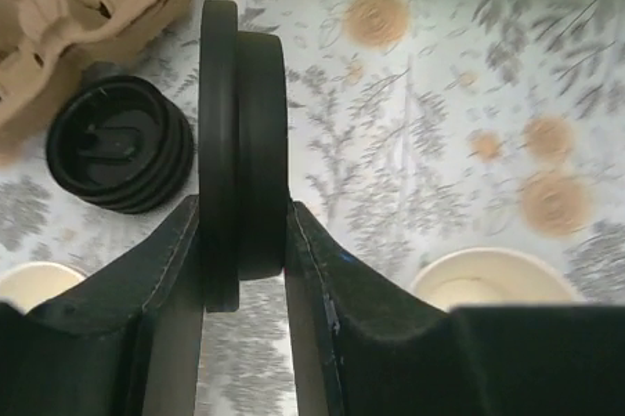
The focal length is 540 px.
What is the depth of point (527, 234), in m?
0.337
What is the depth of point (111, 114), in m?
0.370
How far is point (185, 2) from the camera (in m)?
0.384
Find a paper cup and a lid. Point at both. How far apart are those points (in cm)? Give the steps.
Paper cup: pixel (527, 282), depth ≈ 25.8 cm
Lid: pixel (118, 141), depth ≈ 36.3 cm
Gap in the image plane ≈ 23.1 cm
Depth gap = 36.3 - 25.8 = 10.5 cm
Distance = √(gap in the image plane² + depth gap²) = √(23.1² + 10.5²) = 25.4 cm
